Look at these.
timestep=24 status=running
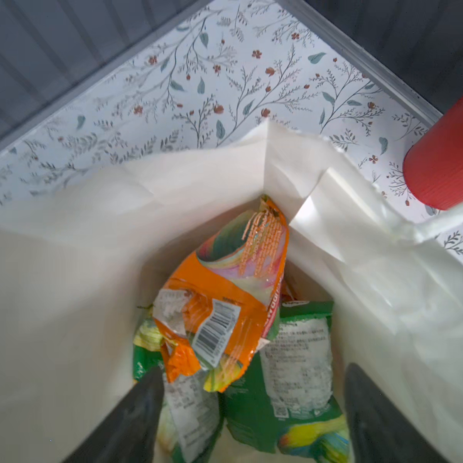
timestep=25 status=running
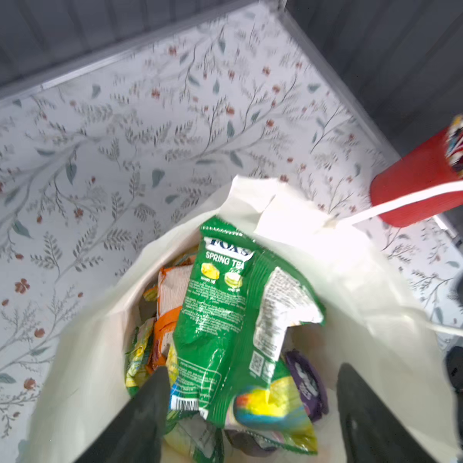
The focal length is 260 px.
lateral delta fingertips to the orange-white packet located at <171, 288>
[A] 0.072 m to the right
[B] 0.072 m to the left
B
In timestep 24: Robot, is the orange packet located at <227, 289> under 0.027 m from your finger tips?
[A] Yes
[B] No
B
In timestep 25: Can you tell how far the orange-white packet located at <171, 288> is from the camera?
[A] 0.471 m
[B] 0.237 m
B
